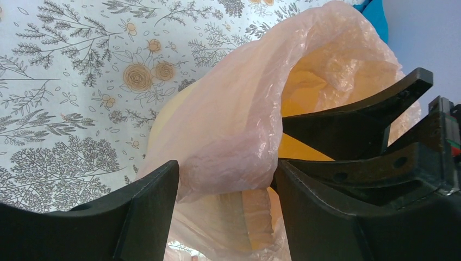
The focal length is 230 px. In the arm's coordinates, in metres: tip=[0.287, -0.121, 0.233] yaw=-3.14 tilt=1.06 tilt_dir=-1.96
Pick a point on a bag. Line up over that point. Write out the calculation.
Bag: at (239, 125)
Going straight down, the gripper lands at: (228, 162)
Offset right in the image ≈ -0.010 m, after correcting for the viewing angle (in raw pixels, the point is right of the landing spot)
Offset up in the image ≈ 0.021 m
Image right, in the arm's axes = (cos(yaw), sin(yaw)) = (cos(-3.14), sin(-3.14)) = (-1.000, -0.002)
Image up, in the arm's axes = (-sin(yaw), cos(yaw)) = (0.002, -1.000)
Move = offset right × image right + offset up × image up = -0.010 × (-1.000, -0.002) + 0.021 × (0.002, -1.000) = (0.010, -0.021) m
Target = tip + move = (0.287, -0.121) + (0.010, -0.021) = (0.297, -0.142) m
Length of the move = √(0.010² + (-0.021)²) = 0.023 m
Already lined up (within 0.02 m)? 0.023 ≥ 0.02, so no
